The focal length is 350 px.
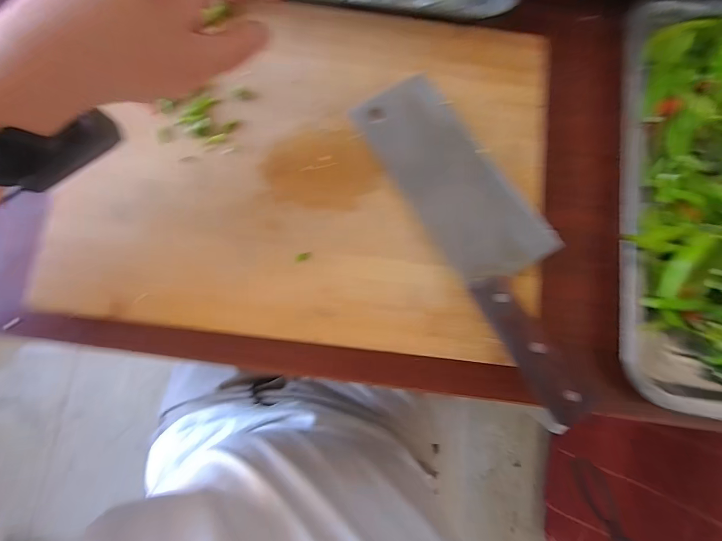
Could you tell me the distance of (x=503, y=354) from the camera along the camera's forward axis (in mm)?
281

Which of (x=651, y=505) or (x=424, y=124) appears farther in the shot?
(x=651, y=505)

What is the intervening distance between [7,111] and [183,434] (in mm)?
397

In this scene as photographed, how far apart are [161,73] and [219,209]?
0.356 feet

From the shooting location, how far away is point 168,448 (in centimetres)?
43.5

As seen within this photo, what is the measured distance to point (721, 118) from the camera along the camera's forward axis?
1.081 feet

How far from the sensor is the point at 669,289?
30.4 cm

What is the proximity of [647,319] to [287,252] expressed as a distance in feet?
0.971

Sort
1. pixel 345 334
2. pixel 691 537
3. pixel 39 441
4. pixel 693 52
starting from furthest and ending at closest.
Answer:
1. pixel 39 441
2. pixel 691 537
3. pixel 693 52
4. pixel 345 334

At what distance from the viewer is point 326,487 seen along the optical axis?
11.89 inches

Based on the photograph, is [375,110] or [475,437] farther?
[475,437]

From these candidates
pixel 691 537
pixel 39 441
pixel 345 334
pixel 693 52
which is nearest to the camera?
pixel 345 334

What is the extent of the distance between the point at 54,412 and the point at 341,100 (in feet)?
4.190

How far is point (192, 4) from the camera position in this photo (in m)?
0.191

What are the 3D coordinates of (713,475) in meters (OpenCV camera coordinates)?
(0.883, 0.515, 0.938)

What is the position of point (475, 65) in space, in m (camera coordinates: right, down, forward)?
(0.102, -0.185, 0.322)

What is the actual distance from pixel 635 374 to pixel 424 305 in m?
0.178

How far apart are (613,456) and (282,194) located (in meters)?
1.132

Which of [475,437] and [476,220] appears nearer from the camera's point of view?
[476,220]

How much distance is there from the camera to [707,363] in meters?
0.315

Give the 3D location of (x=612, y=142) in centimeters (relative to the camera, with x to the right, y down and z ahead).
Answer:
(22.5, -11.5, 32.7)

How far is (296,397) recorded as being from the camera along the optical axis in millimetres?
471

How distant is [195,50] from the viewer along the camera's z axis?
0.206 metres
